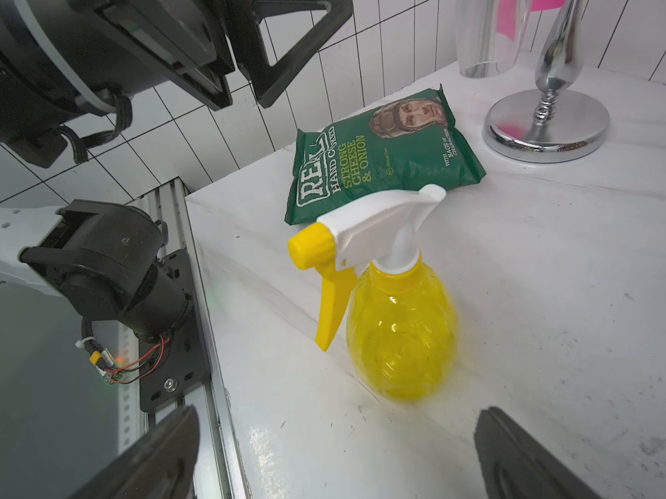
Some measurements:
Question: How far in front of the end effector tip, along its axis, is the small yellow spray bottle at column 401, row 330? Roughly is fine.
Answer: 3 inches

Question: Does the direction the gripper faces take it within 1 inch of the small yellow spray bottle at column 401, row 330?
Answer: nope

